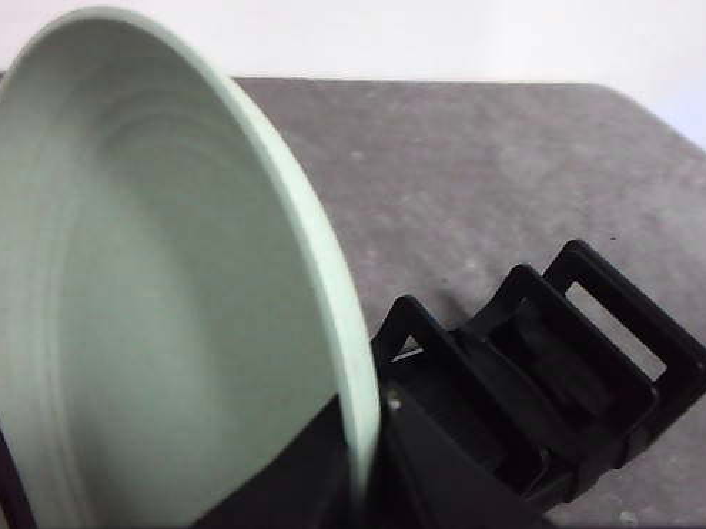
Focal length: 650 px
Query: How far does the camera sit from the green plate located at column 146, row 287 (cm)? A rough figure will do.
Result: 19 centimetres.
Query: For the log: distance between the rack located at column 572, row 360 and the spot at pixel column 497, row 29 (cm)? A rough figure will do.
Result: 54 centimetres.
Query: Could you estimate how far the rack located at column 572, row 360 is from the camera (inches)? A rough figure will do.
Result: 16 inches.
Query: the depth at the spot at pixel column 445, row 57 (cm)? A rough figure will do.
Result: 78 centimetres.
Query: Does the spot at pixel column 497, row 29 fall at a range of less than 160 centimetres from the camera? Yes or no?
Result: Yes.
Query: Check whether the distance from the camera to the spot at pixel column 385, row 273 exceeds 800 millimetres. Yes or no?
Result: No.
